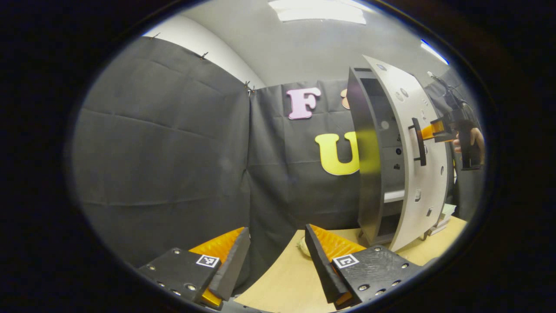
In camera coordinates, the grey cabinet near (369, 152) has a depth of 20.6 in.
For pixel (305, 214) versus pixel (374, 91), the deeper object is pixel (305, 214).
The direct distance between the grey cabinet near (369, 152) and pixel (360, 115) works out to 8.6 in.
From the viewpoint, pixel (262, 75) is farther than pixel (360, 115) by approximately 66.6 in.
The distance separating pixel (230, 120) and pixel (305, 214) is roughly 37.4 in.
